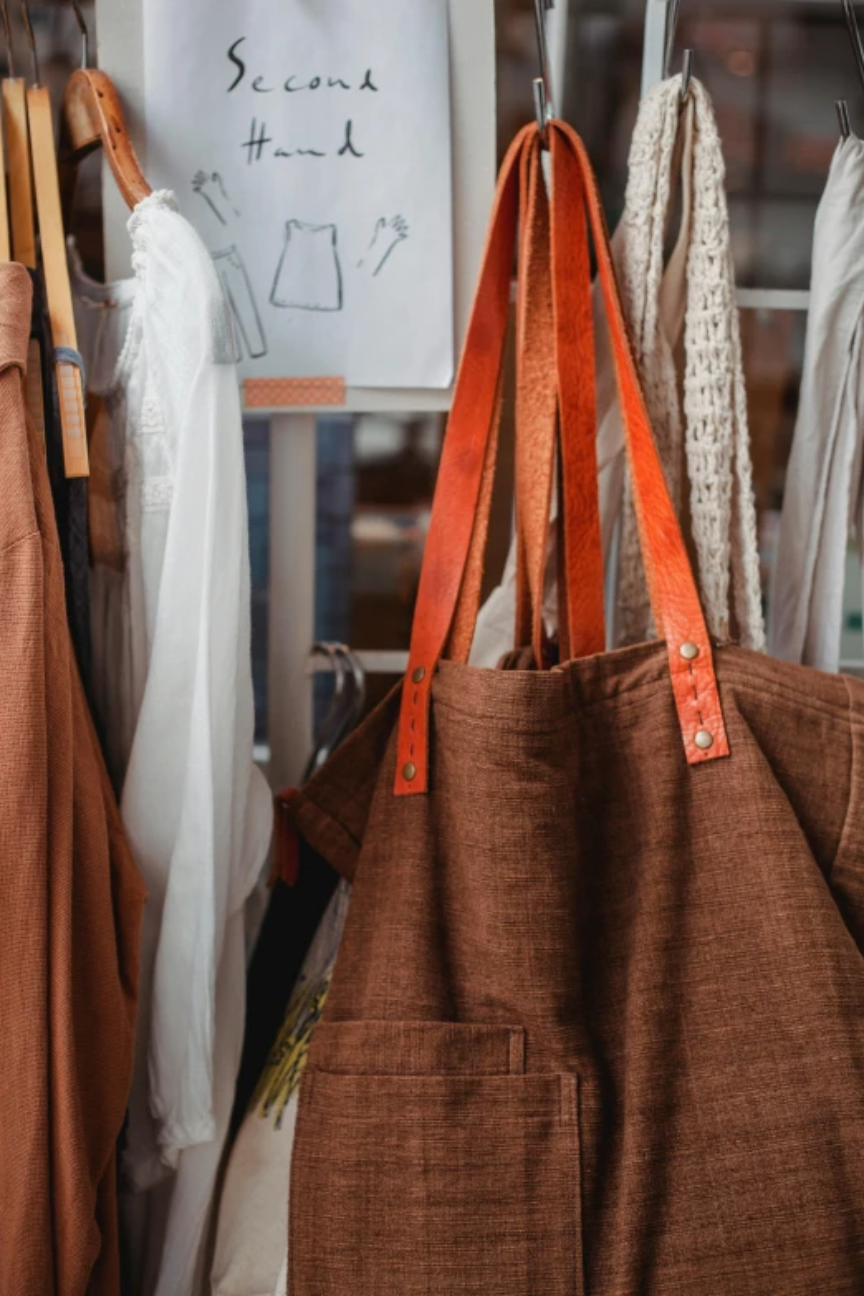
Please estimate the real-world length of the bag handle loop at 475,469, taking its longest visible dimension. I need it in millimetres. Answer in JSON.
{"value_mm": 422}
